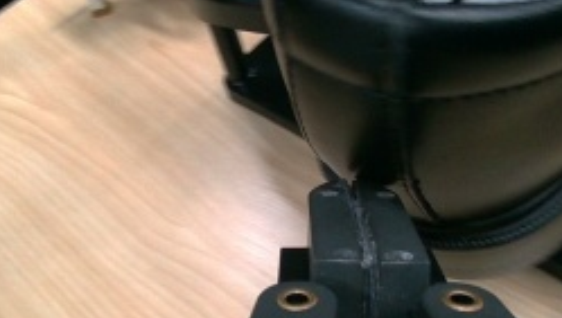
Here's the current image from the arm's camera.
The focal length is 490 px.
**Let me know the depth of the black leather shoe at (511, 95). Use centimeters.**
7.7

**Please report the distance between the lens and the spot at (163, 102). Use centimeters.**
35.4

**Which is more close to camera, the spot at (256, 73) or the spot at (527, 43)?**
spot at (527, 43)

